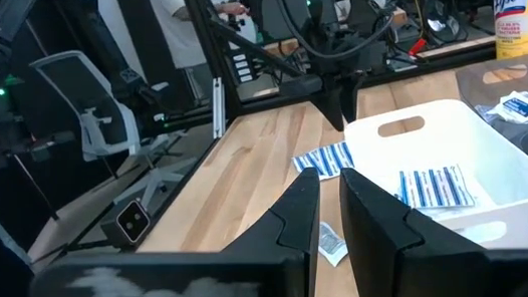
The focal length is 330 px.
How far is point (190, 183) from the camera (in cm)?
55.8
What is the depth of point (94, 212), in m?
2.513
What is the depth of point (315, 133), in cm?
59.9
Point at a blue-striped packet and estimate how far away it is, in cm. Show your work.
Pixel: (432, 187)
Edge pixels: (399, 189), (464, 185)
Apparent span = √((464 - 399)² + (189 - 185)²) = 65 px
Real span ≈ 6.7 cm
Depth = focal length × real span / apparent span = 330 × 6.7 / 65 = 34.0 cm
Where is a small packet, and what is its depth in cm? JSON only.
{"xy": [331, 247], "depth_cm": 33.3}
